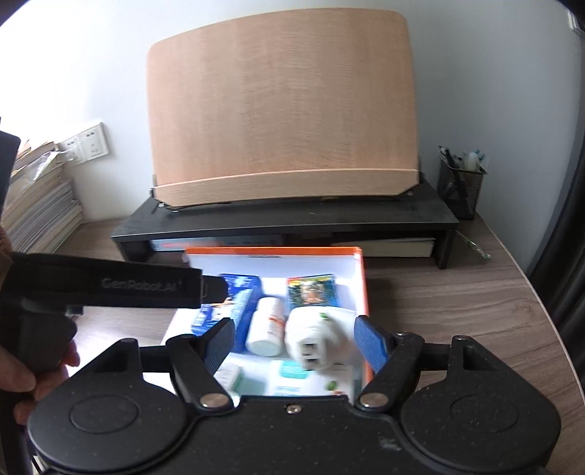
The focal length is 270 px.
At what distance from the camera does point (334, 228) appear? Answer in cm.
Around 32 centimeters.
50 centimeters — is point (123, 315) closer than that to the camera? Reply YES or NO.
YES.
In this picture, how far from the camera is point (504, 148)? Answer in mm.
Around 409 millimeters.
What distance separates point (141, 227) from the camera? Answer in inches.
Around 14 inches.
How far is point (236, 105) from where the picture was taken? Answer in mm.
Around 326 millimeters.
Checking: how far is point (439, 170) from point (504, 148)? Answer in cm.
Around 18 centimeters.
